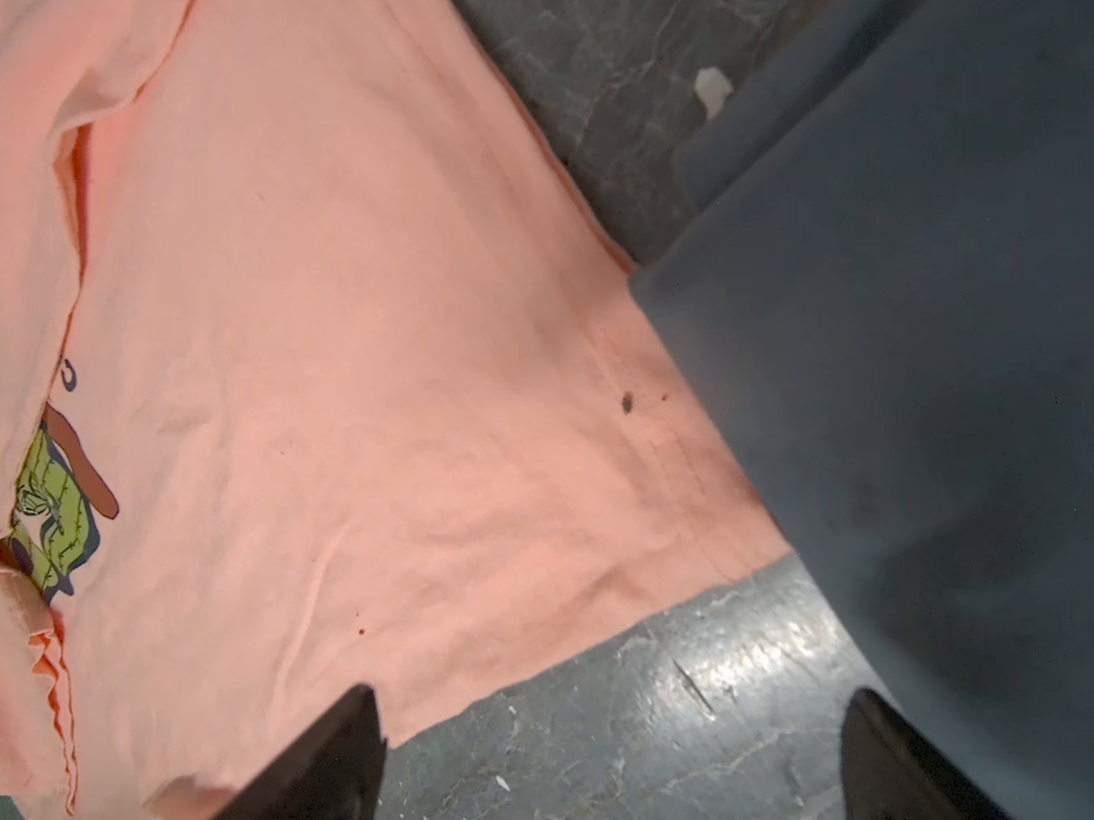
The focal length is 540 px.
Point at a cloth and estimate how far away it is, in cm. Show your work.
Position in the image: (375, 459)
Endpoints: (82, 131), (422, 727)
Size in the image = sqrt((422 - 82)**2 + (727 - 131)**2) = 686 px
Physical size ~ 24.4 cm
Depth = focal length * physical size / size in the image = 540 * 24.4 / 686 = 19.2 cm
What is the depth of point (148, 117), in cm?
18.5
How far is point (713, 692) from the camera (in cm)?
14.8
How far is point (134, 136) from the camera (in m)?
0.190
